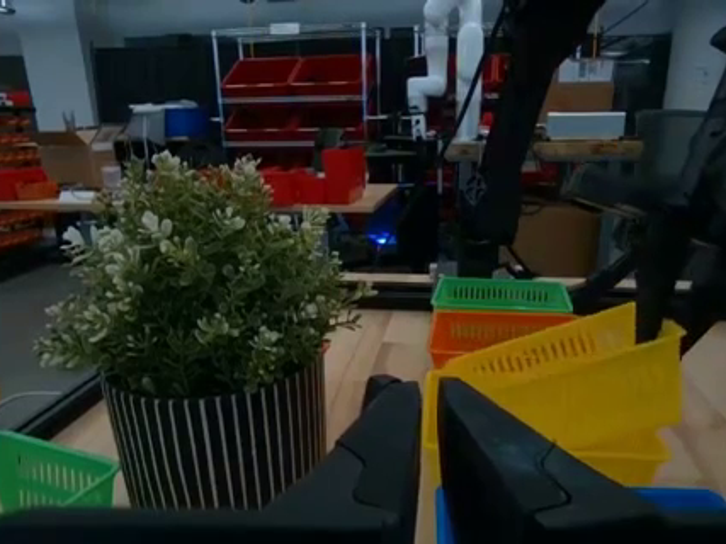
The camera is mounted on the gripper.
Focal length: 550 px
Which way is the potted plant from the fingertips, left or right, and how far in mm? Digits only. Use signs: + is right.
-99
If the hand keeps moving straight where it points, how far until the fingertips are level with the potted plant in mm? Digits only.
163
